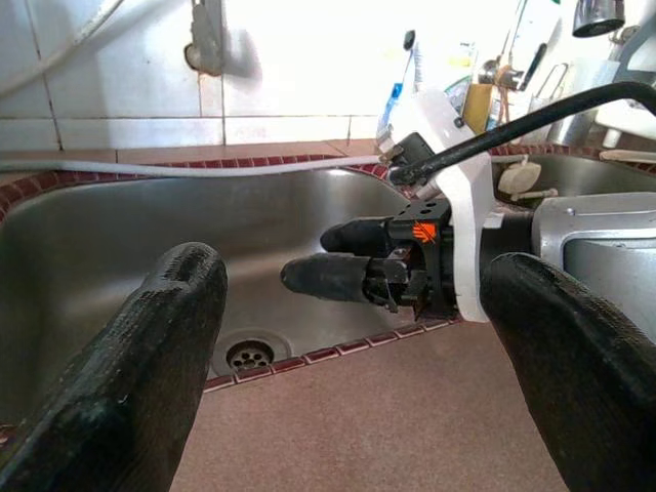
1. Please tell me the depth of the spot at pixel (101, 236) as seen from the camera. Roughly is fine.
431mm
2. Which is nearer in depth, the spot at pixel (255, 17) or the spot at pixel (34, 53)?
The spot at pixel (34, 53)
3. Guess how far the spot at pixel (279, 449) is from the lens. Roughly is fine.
175mm
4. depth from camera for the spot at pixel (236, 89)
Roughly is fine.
522mm
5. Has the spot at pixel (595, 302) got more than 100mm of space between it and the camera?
No
